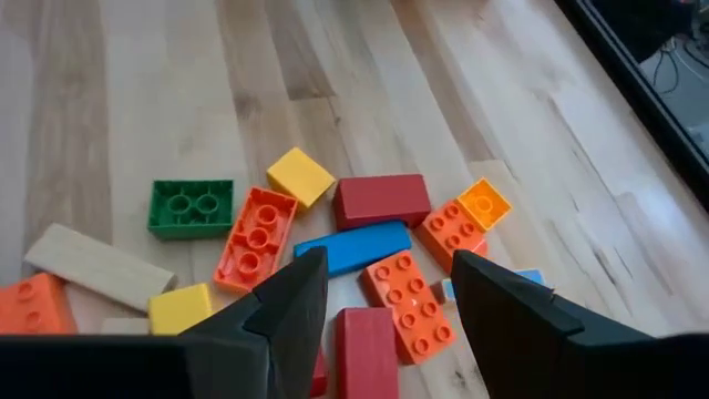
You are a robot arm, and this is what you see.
Input: How far must you still advance to be level with the yellow block located at 299,177 (mm)? Just the number.
Output: 137
Input: What left/right and up/down correction puts the orange brick located at 397,289 dead ahead of the jaws (mm)?
Output: 12 to the right, then 72 down
Input: What's the along-axis gap between the gripper tips and the orange brick located at 397,289 (mm)? Just the number.
Output: 92
Input: left/right distance from the fingertips to the blue block located at 360,245
Report lengths in mm.
Output: 11 to the left
Input: Which of the green block located at 191,204 and the red block located at 374,200 is closer to the fingertips of the robot arm?
Output: red block
Input: Which way must you shift to be aligned with the yellow block located at 299,177: left or right?
Output: left
